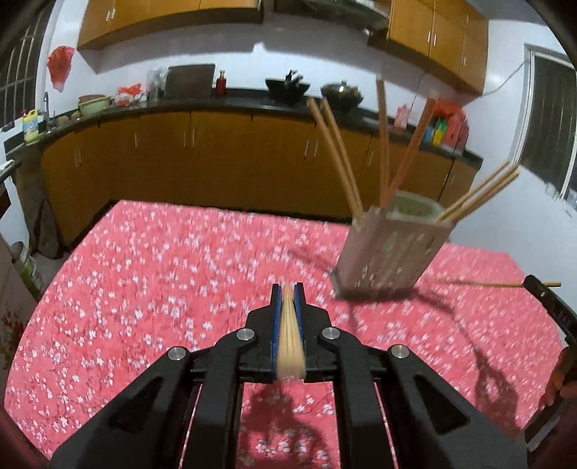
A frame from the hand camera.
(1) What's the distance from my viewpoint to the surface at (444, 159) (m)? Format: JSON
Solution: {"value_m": 1.37}
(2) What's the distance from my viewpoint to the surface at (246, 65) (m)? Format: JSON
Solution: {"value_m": 1.39}
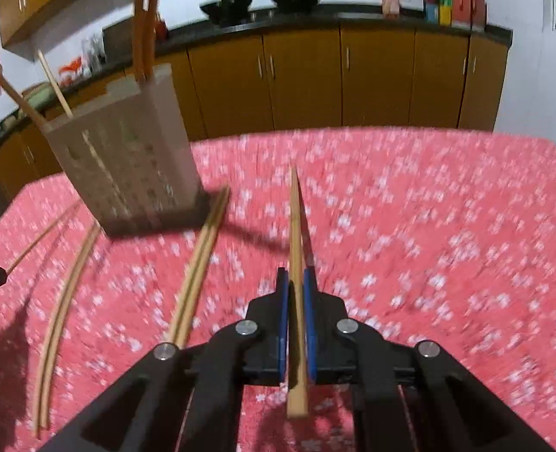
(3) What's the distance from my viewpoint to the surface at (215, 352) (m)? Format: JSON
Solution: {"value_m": 0.07}
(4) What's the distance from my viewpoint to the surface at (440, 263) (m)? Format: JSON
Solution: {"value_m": 0.19}
